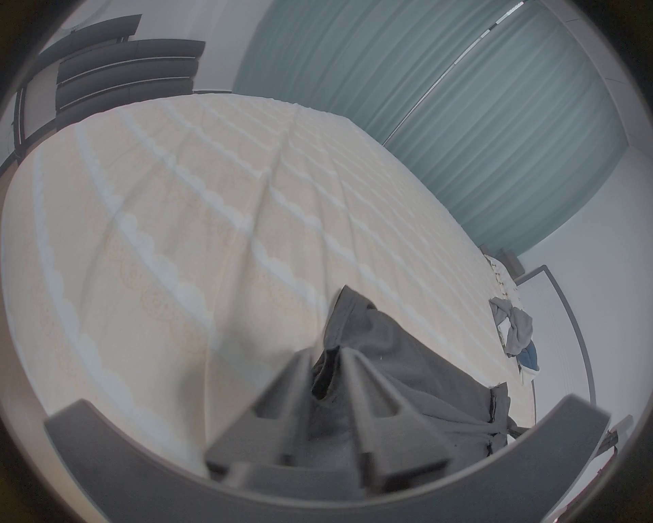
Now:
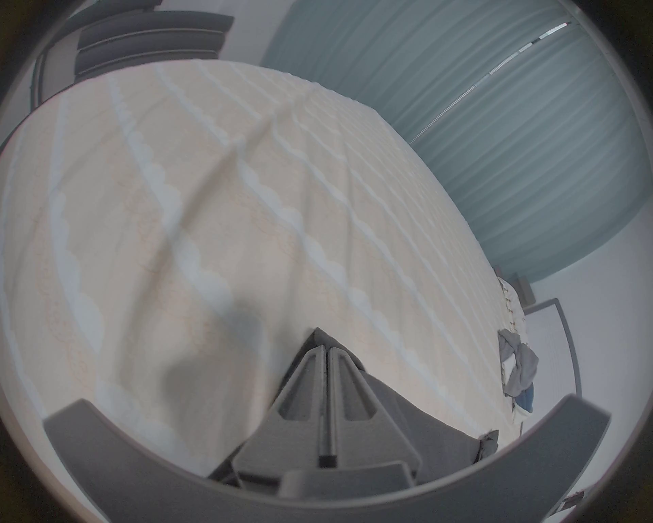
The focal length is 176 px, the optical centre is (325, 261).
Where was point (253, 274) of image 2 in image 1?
[300, 258]
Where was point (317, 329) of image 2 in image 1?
[345, 286]
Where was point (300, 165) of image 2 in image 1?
[307, 184]
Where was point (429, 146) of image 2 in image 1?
[403, 143]
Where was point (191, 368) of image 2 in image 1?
[276, 316]
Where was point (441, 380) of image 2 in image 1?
[439, 330]
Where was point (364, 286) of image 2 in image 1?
[367, 262]
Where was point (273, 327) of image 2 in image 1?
[319, 288]
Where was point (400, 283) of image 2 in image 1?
[392, 260]
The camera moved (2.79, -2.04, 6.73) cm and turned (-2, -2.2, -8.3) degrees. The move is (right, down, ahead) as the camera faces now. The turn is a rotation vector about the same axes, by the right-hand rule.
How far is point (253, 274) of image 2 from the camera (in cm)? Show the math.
Same point in image 1: (300, 258)
Lens distortion: small
With the camera's turn undone = (300, 258) rotated by (2, 2.2, 8.3) degrees = (308, 249)
Shift in x = 308 - 253 = 55 px
Pixels from centre = 308 - 325 = -17 px
Depth = (focal length × move right - pixels from centre × move ahead) / shift = (176 × 2.79 - (-17) × 6.73) / 55 = (491.04 - (-114.41)) / 55 = 605.45 / 55 = 11.0 cm
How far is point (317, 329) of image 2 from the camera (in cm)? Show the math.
Same point in image 1: (345, 286)
Lens distortion: small
With the camera's turn undone = (345, 286) rotated by (2, 2.2, 8.3) degrees = (348, 283)
Shift in y = 283 - 329 = -46 px
Pixels from centre = 283 - 261 = 22 px
Depth = (focal length × move down - pixels from centre × move ahead) / shift = (176 × (-2.04) - 22 × 6.73) / (-46) = (-359.04 - 148.06) / (-46) = -507.1 / (-46) = 11.0 cm
